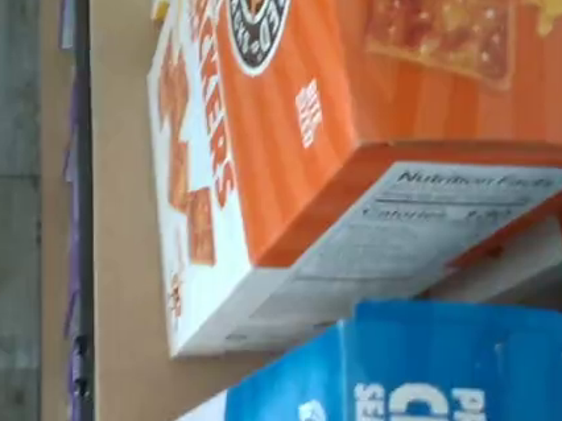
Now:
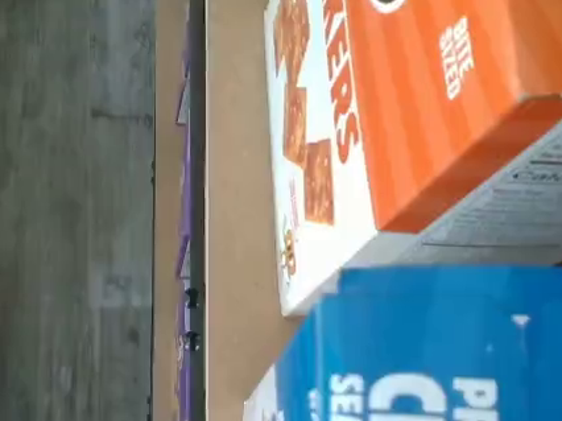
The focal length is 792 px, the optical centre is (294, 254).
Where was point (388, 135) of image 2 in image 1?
[259, 181]
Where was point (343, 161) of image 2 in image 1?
[221, 206]
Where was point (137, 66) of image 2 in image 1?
[22, 125]
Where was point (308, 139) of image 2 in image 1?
[190, 188]
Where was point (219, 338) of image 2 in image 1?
[109, 381]
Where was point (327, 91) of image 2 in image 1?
[206, 144]
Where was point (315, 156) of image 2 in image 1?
[197, 203]
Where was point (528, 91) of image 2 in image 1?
[364, 139]
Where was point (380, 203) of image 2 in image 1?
[254, 242]
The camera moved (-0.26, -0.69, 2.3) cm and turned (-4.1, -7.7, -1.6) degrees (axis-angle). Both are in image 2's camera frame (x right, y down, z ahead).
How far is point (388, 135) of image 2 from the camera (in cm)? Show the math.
Match in image 1: (259, 181)
Lens distortion: small
With the camera's turn undone = (259, 181) rotated by (4.1, 7.7, 1.6) degrees = (369, 123)
Shift in x = 369 - 388 = -19 px
Pixels from centre = 369 - 294 = 75 px
Depth = (focal length * move right - pixels from centre * move ahead) / shift = (792 * (-0.26) - 75 * 2.3) / (-19) = (-205.92 - 172.5) / (-19) = -378.42 / (-19) = 19.9 cm
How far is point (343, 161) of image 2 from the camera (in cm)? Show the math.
Match in image 1: (221, 206)
Lens distortion: small
With the camera's turn undone = (221, 206) rotated by (4.1, 7.7, 1.6) degrees = (330, 148)
Shift in x = 330 - 343 = -13 px
Pixels from centre = 330 - 294 = 36 px
Depth = (focal length * move right - pixels from centre * move ahead) / shift = (792 * (-0.26) - 36 * 2.3) / (-13) = (-205.92 - 82.8) / (-13) = -288.72 / (-13) = 22.2 cm
